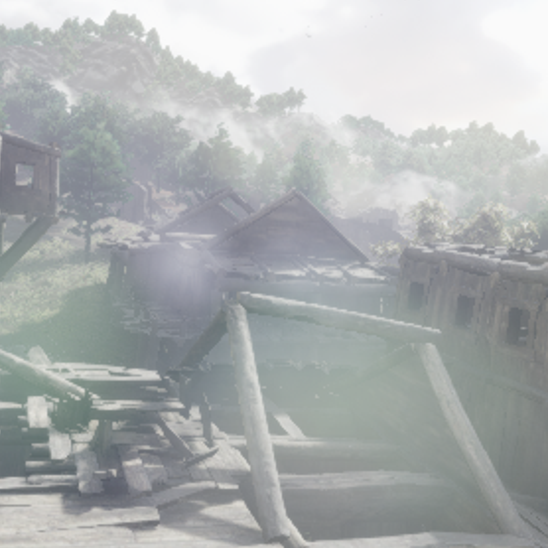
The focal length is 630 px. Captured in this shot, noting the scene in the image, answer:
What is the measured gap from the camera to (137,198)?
71153mm

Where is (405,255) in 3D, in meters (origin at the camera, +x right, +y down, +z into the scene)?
(4.31, -0.67, 20.69)

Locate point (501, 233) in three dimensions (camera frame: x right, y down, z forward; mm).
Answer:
(12431, -2287, 34264)

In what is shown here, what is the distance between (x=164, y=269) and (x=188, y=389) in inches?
752

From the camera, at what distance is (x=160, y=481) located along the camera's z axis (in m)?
11.6

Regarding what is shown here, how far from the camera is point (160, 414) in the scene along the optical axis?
49.0 ft

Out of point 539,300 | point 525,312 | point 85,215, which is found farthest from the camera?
point 85,215

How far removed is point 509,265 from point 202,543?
10498 mm

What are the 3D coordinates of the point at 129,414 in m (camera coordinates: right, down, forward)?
(-3.09, 2.95, 13.83)

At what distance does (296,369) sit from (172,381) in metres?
3.56

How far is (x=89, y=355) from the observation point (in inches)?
1145

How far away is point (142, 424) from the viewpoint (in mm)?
13358

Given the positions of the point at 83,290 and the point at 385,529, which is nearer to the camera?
the point at 385,529

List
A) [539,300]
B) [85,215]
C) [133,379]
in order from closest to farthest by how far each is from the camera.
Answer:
[539,300] → [133,379] → [85,215]

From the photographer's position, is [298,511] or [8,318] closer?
[298,511]

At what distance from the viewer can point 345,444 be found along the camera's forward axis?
49.4 feet

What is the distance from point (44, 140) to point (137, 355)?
35679mm

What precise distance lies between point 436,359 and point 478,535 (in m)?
4.39

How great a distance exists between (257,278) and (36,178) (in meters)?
9.83

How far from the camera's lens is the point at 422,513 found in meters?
13.4

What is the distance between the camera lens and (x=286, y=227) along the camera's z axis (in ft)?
96.0

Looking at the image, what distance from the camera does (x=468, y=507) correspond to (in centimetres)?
1285

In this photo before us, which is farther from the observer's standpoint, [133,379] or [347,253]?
[347,253]
